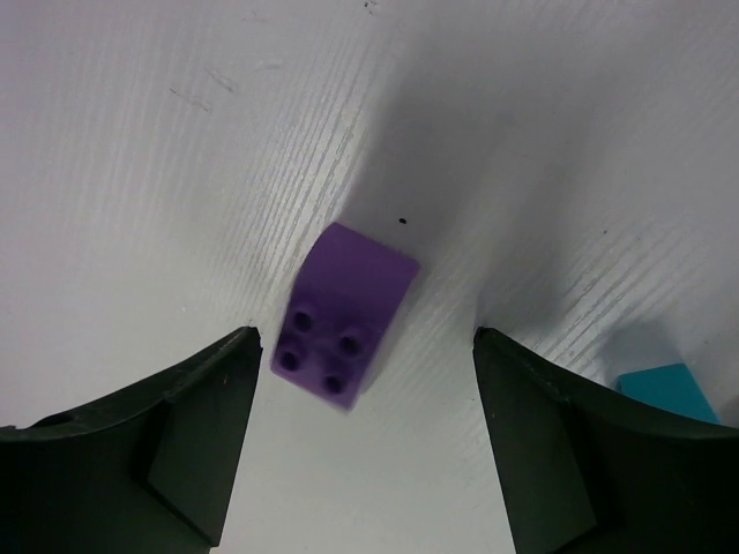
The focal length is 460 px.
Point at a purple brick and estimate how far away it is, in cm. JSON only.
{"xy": [352, 282], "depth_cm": 13.5}
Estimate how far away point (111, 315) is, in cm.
18.8
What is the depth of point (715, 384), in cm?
13.6
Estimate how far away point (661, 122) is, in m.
0.111
